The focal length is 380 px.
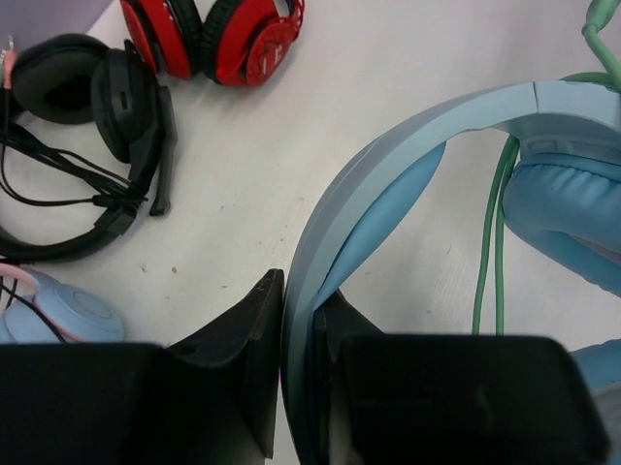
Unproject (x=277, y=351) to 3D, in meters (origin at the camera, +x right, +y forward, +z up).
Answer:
(-0.011, 0.119, -0.036)

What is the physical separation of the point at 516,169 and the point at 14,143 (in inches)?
14.36

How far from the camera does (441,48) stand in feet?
1.34

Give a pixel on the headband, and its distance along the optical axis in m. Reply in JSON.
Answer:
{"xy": [388, 165], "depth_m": 0.101}

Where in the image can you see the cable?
(486,242)

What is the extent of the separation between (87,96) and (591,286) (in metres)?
0.50

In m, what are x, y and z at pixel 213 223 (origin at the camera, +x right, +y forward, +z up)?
(-0.091, 0.347, 0.013)

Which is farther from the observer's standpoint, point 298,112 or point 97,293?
point 298,112

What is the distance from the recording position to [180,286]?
332mm

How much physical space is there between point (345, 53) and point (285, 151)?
13.1 centimetres

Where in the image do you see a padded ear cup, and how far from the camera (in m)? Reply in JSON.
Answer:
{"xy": [572, 213], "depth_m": 0.126}

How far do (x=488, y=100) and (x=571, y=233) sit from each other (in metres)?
0.07

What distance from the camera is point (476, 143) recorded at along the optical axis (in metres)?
0.39

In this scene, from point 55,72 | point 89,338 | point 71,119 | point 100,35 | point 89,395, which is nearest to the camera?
point 89,395

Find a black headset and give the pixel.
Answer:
[87, 116]

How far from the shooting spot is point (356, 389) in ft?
0.11

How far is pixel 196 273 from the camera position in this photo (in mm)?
336

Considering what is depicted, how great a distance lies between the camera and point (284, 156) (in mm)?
367

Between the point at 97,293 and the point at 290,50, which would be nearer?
the point at 97,293

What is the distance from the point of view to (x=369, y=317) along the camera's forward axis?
1.112 ft

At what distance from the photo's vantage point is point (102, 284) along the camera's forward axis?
1.073 feet
